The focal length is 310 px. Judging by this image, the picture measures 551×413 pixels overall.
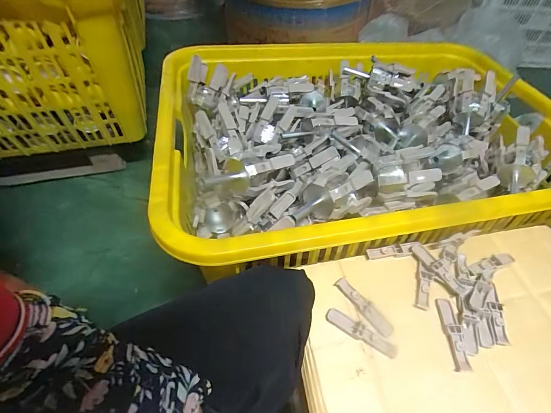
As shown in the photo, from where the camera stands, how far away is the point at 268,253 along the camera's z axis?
0.384 meters

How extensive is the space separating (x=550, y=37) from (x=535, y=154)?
1.592m

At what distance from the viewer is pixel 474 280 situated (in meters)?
0.448

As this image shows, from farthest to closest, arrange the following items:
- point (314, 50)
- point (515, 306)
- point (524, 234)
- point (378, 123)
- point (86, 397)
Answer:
point (314, 50) → point (378, 123) → point (524, 234) → point (515, 306) → point (86, 397)

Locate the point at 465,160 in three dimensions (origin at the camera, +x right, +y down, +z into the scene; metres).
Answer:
(0.364, -0.089, 0.559)

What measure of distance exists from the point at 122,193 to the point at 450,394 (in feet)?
3.096

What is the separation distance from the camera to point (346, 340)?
0.402 m

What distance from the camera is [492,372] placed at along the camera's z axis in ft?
1.234

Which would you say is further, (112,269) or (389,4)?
(389,4)

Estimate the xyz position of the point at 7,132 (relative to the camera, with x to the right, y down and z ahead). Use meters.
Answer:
(-0.615, -0.172, 0.779)

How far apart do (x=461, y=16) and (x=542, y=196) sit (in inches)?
56.44

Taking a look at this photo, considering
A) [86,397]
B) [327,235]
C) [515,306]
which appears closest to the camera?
[86,397]

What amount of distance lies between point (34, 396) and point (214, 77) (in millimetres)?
659

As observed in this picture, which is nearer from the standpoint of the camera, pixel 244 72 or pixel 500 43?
pixel 244 72

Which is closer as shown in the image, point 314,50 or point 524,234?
point 524,234

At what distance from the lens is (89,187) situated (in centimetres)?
97.3

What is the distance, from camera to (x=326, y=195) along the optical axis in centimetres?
47.7

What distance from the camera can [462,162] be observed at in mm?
561

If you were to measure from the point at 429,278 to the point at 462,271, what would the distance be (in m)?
0.062

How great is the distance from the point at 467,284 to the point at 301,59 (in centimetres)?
63.8

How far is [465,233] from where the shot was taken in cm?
49.6

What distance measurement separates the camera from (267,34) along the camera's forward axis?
140.6 centimetres

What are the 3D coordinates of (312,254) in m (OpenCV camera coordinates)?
(0.061, 0.075, 0.481)
